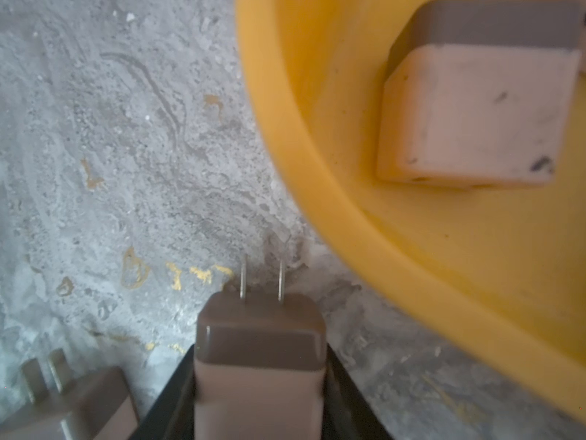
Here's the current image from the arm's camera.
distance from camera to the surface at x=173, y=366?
Roughly 9.9 centimeters from the viewpoint.
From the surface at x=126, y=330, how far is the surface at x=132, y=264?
Close to 2.7 centimeters.
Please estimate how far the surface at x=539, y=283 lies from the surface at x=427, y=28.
About 9.1 centimeters.
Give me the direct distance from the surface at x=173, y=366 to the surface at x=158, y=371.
About 0.7 centimeters, straight-line.
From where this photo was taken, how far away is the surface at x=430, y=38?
6.8 centimeters or so.
